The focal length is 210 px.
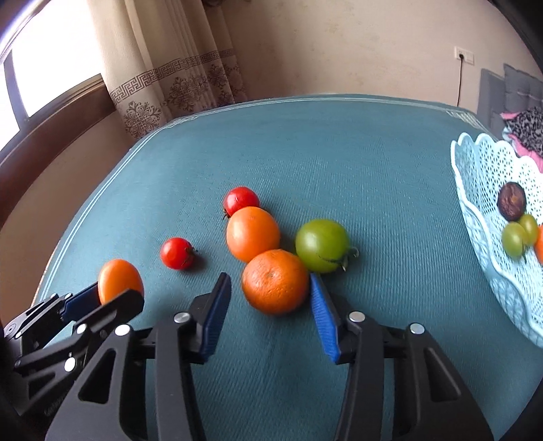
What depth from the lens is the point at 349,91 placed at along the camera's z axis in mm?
1057

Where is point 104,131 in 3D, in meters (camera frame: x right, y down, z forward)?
(-0.518, -0.290, 0.454)

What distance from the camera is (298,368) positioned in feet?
0.33

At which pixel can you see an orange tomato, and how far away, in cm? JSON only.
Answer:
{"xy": [253, 233], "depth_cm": 13.4}

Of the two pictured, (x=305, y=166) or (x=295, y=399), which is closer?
(x=295, y=399)

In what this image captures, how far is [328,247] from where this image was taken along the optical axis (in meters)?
0.12

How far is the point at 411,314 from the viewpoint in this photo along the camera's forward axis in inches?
3.95

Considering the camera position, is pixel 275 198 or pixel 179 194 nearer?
pixel 275 198

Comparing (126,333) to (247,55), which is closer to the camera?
(126,333)

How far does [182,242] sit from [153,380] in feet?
0.37

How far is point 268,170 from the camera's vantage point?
0.714 feet

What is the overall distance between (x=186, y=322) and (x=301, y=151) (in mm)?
212

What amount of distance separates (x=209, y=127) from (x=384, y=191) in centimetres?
30.9

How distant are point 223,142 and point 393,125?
254 millimetres

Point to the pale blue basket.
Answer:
(481, 189)

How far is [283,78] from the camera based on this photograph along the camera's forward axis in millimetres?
1102

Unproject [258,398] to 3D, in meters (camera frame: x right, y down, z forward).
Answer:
(-0.006, 0.102, 0.090)

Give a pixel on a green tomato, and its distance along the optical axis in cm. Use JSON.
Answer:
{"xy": [321, 244], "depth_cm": 11.8}

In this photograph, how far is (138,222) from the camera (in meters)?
0.21

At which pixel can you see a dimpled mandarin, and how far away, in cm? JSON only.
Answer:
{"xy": [276, 281], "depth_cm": 10.6}

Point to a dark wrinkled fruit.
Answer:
(512,200)

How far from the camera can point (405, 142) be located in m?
0.21
